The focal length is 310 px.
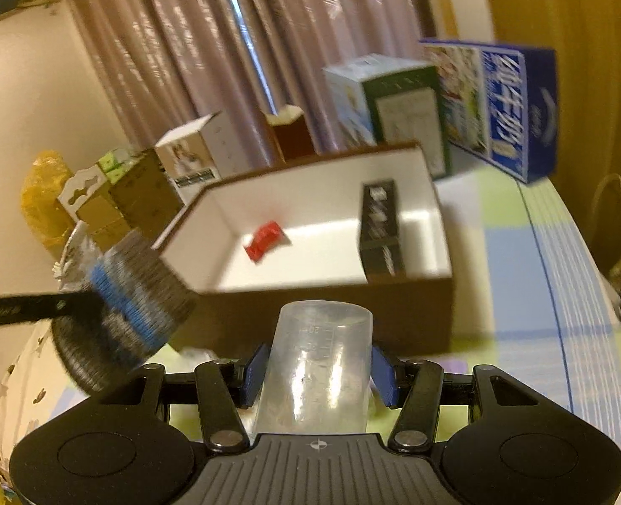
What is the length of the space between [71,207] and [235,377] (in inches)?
62.13

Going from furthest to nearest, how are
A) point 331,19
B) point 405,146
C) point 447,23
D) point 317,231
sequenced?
1. point 331,19
2. point 447,23
3. point 317,231
4. point 405,146

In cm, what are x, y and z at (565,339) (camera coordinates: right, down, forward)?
(25.8, 8.3, 23.1)

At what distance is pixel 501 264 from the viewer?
1.086 feet

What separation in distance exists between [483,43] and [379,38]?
3.218 ft

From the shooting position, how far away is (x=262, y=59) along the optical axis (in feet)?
4.04

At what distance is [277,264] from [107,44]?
1903 mm

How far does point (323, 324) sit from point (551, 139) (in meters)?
0.50

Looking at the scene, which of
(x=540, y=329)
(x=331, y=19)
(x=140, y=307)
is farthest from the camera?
(x=331, y=19)

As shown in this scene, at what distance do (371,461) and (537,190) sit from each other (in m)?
0.52

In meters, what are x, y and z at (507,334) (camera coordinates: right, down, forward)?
(0.199, 0.081, 0.265)

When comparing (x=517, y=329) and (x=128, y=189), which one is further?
(x=128, y=189)

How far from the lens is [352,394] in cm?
11.0

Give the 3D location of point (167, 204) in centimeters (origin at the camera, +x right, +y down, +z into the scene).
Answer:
(-69.0, -23.8, 139.3)

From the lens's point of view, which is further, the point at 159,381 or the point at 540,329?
the point at 540,329

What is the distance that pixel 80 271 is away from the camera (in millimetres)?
1019

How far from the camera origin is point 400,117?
42.1cm

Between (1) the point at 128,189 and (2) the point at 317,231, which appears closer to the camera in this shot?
(2) the point at 317,231

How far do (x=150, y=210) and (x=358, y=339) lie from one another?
1.38m

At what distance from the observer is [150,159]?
1.31m

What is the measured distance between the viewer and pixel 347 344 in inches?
4.93

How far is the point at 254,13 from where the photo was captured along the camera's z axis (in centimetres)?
108.7

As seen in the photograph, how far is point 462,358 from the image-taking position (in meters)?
0.27
